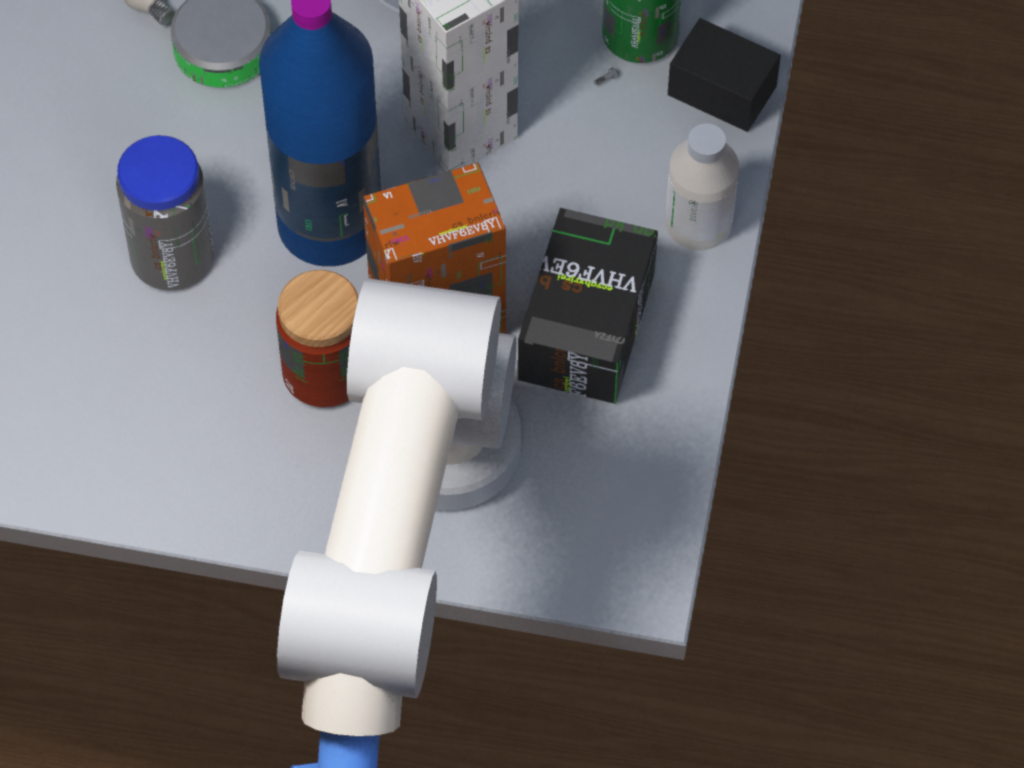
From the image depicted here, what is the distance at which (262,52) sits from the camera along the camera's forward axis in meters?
2.528

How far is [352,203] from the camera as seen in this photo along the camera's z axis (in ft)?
8.654

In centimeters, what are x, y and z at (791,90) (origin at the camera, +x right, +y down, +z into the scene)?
(31.8, -33.4, 373.3)

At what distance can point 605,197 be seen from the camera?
2744 millimetres

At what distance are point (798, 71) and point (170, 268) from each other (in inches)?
49.90

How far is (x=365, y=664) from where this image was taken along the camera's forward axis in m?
2.231

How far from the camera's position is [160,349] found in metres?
2.672

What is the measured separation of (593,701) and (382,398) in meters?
1.127

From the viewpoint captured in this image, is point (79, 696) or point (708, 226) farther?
point (79, 696)

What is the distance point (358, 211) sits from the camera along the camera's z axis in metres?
2.653

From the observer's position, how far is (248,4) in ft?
9.176

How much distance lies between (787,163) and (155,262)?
119.9 centimetres

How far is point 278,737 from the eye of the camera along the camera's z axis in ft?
10.969

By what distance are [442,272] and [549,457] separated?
18.2 centimetres

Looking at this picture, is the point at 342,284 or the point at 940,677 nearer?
the point at 342,284

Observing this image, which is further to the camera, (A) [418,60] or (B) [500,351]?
(A) [418,60]

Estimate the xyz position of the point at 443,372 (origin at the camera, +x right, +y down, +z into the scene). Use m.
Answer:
(-0.048, -0.008, 2.296)
